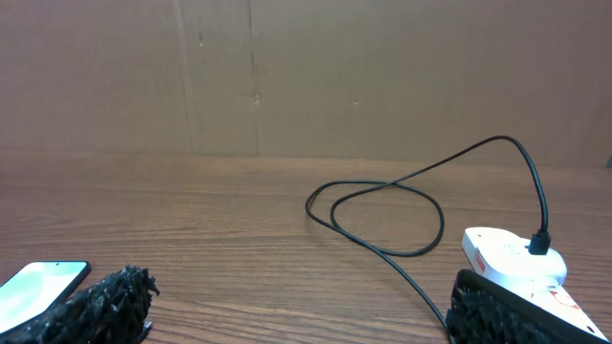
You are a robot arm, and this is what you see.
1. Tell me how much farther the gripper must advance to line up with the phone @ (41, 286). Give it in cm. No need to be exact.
About 17 cm.
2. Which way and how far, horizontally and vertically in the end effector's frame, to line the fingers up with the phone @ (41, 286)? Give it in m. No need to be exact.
Go 0.28 m left and 0.18 m down.
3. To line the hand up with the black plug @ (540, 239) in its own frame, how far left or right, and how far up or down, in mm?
Shift 213 mm right and 100 mm down.
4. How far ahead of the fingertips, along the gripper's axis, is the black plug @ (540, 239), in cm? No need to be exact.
Estimated 16 cm.
